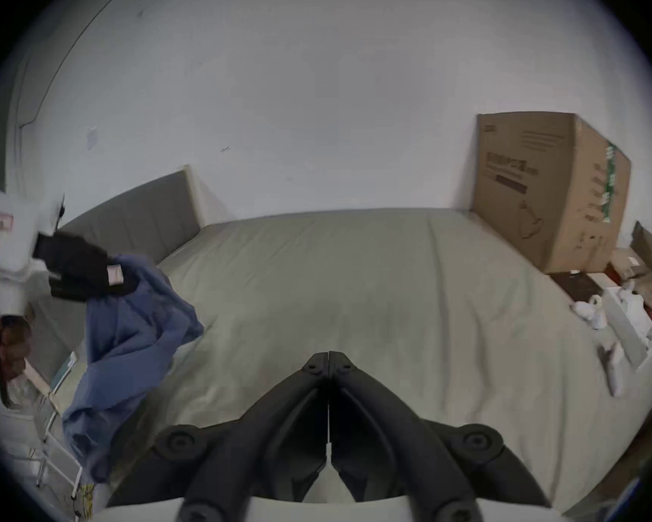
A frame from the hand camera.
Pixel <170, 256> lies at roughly 82.7 centimetres from the camera.
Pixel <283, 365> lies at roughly 33.5 centimetres from the camera.
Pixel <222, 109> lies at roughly 82.4 centimetres from the camera.
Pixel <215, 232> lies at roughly 100.4 centimetres from the camera.
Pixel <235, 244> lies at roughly 81.4 centimetres from the camera.
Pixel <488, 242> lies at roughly 61.8 centimetres from the camera.
